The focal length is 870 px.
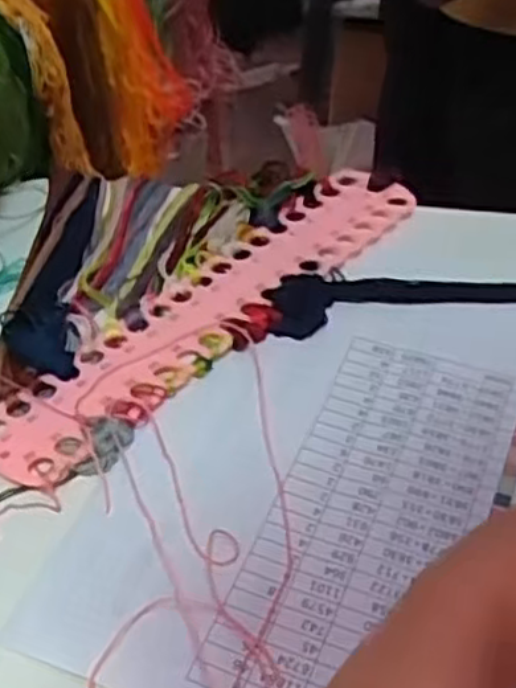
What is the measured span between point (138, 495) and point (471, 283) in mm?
216

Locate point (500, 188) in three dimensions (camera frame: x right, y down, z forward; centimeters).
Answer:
(38.6, -24.5, 146.6)

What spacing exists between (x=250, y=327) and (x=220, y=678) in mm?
187

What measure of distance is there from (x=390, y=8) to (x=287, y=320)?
1.974 ft

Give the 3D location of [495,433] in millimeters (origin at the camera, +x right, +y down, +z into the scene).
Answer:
(110, 42, 412)

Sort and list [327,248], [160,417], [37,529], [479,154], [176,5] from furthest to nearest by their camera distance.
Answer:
1. [479,154]
2. [176,5]
3. [327,248]
4. [160,417]
5. [37,529]

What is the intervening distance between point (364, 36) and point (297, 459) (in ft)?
3.855

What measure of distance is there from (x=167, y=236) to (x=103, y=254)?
0.147 ft

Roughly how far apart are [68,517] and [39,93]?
0.280m

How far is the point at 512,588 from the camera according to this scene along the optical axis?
0.252m

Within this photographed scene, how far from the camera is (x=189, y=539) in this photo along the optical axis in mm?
362

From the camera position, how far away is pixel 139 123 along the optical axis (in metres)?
0.670

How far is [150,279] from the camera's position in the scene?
0.475 meters

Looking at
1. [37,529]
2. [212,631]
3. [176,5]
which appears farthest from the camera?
[176,5]

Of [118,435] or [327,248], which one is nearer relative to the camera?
[118,435]

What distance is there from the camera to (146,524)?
0.368m

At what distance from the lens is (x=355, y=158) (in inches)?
73.51

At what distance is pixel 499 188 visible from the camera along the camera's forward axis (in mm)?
1466

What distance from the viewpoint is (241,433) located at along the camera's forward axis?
1.329 ft

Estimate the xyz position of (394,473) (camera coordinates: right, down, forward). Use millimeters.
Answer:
(61, 58, 394)

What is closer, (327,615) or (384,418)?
(327,615)

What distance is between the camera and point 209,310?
0.456m
